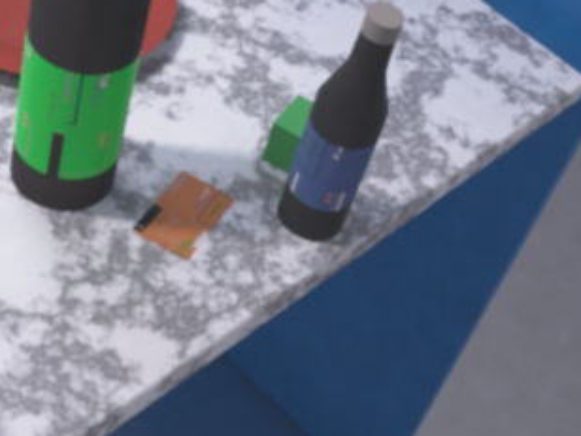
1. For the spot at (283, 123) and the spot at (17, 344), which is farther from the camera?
The spot at (283, 123)
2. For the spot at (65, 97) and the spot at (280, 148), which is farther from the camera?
The spot at (280, 148)
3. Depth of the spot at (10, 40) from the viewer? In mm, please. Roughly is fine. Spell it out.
One thousand one hundred forty-nine millimetres
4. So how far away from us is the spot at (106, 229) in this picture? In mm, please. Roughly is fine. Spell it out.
One thousand thirty-six millimetres
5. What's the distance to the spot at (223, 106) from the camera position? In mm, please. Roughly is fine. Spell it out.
One thousand one hundred sixty-five millimetres
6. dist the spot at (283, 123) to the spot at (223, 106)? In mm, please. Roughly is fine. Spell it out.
Eighty-nine millimetres
